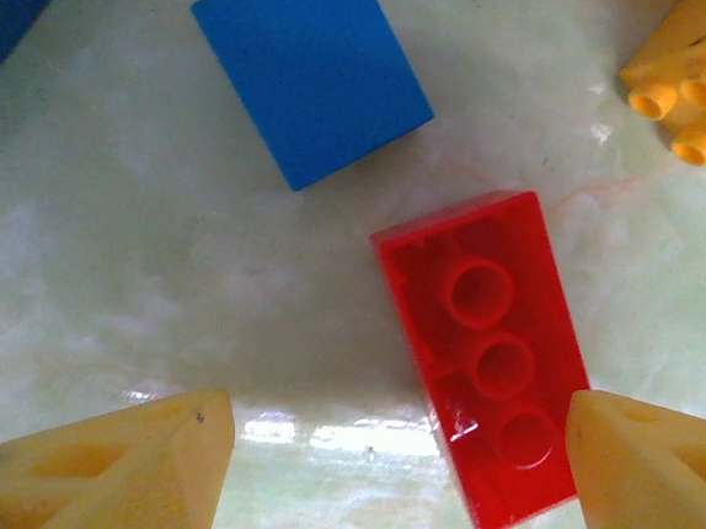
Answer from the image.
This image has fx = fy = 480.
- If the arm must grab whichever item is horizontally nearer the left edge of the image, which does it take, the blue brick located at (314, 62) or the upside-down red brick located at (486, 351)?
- The blue brick
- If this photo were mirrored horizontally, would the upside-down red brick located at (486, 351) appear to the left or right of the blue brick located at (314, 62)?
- Left
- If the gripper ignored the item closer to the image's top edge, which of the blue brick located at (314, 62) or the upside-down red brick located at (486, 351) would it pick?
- The upside-down red brick
